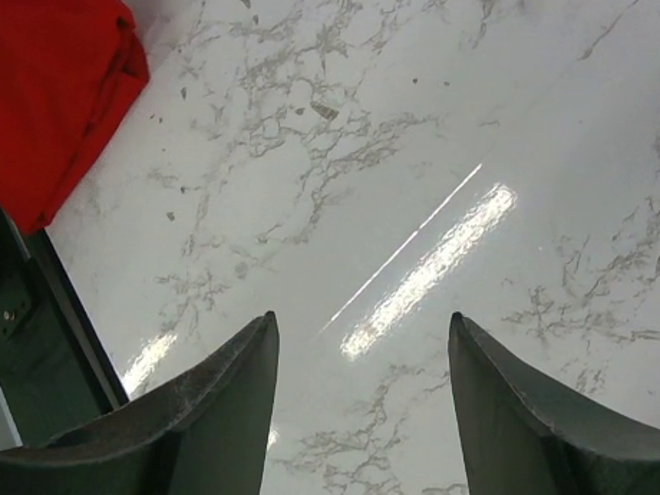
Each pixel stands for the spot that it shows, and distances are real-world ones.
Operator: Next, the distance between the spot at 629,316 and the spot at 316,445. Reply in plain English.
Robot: The spot at 316,445 lies at a distance from the spot at 629,316 of about 219 mm.
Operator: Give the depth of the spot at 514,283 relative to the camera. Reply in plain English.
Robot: Relative to the camera, the spot at 514,283 sits at a depth of 318 mm.
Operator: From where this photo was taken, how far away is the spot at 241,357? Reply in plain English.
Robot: Along the camera's viewing axis, the spot at 241,357 is 115 mm out.
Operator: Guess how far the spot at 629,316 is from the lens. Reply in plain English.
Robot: In this image, the depth of the spot at 629,316 is roughly 283 mm.
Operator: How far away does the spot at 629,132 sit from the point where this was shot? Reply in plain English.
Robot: The spot at 629,132 is at a depth of 289 mm.
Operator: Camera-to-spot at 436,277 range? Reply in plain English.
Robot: Along the camera's viewing axis, the spot at 436,277 is 345 mm out.
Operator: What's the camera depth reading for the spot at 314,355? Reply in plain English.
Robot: The range from the camera to the spot at 314,355 is 391 mm.
